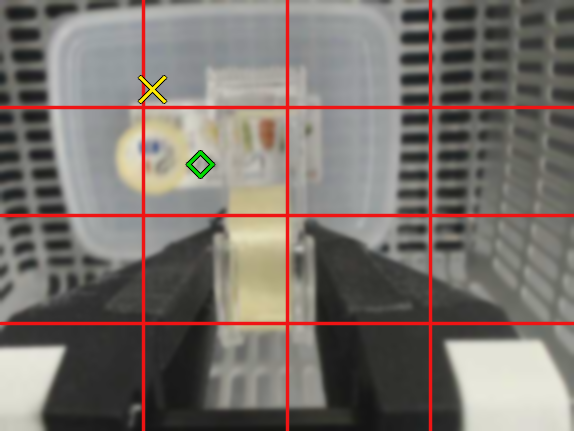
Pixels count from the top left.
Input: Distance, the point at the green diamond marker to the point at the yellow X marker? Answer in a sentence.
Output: The distance of the point at the green diamond marker from the point at the yellow X marker is about 5.3 centimetres.
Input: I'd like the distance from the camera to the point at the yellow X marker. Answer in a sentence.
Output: The photo places the point at the yellow X marker at a depth of 34.7 centimetres.
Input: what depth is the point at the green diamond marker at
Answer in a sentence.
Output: Along the camera's viewing axis, the point at the green diamond marker is 35.6 centimetres out.
